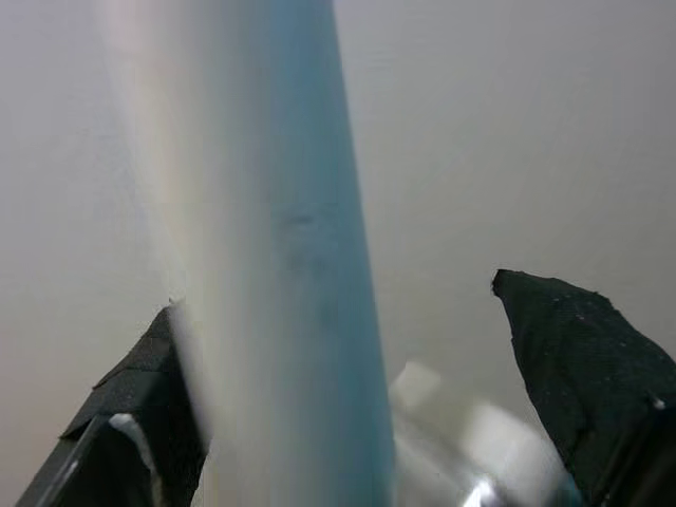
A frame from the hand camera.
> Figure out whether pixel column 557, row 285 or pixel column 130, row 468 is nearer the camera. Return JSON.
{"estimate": "pixel column 130, row 468"}
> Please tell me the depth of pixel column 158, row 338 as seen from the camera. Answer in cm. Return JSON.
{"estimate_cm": 7.3}
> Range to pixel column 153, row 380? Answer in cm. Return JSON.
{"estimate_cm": 6.7}
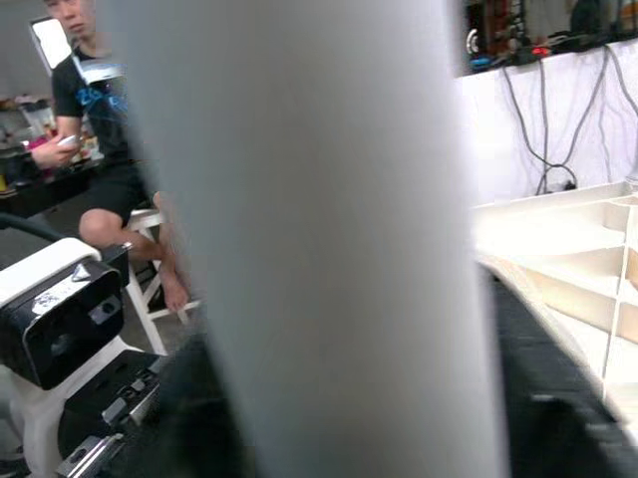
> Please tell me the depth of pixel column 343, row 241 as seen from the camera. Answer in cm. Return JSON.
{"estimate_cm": 5.5}
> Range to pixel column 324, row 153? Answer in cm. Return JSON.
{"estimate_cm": 5.3}
